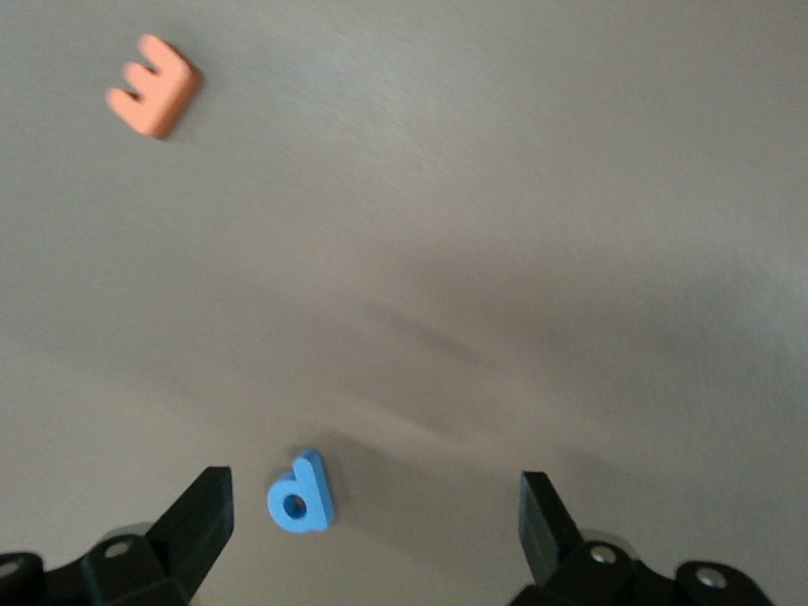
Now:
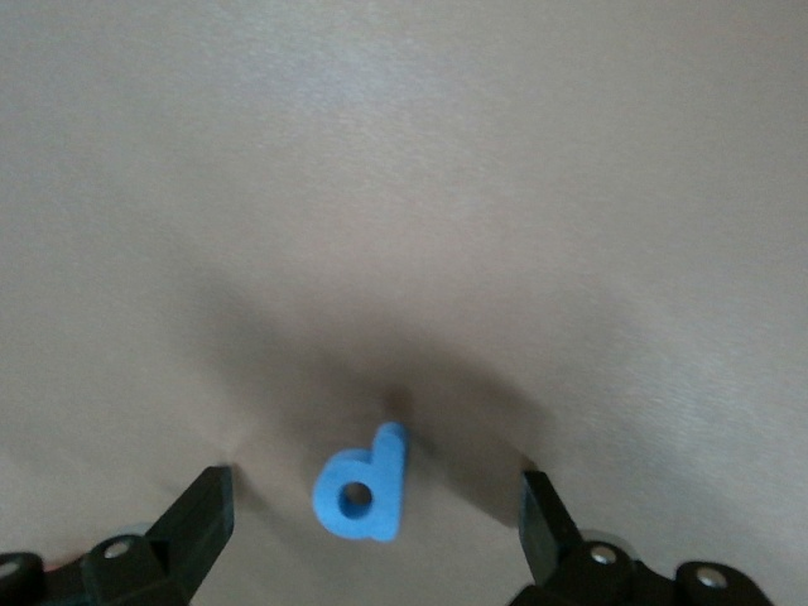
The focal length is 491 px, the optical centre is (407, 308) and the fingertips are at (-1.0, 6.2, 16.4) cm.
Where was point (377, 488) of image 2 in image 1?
[307, 498]
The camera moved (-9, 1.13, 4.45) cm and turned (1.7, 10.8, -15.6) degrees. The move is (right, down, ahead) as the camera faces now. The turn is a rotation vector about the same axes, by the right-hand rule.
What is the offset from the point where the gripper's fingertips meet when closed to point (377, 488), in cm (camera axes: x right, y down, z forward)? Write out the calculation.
Same point in image 1: (307, 498)
Lens distortion: small
Without the rotation = (307, 498) rotated by (-1.7, -10.8, 15.6) degrees = (150, 479)
Disparity in x = 150 - 377 = -227 px
Pixels from centre = 150 - 407 = -257 px
Depth = (focal length × move right - pixels from centre × move ahead) / disparity = (491 × (-9) - (-257) × 4.45) / (-227) = (-4419 - (-1143.65)) / (-227) = -3275.35 / (-227) = 14.4 cm
Right of the camera = (x - centre x) × depth / focal length = (377 - 407) × 14.4 / 491 = -0.9 cm
Down from the camera = (y - centre y) × depth / focal length = (488 - 308) × 14.4 / 491 = 5.3 cm
Offset = (right, down, depth) - fingertips = (-0.9, 5.3, 14.4) - (-1.0, 6.2, 16.4) = (0.1, -0.9, -2.0) cm
Between the fingers? maybe
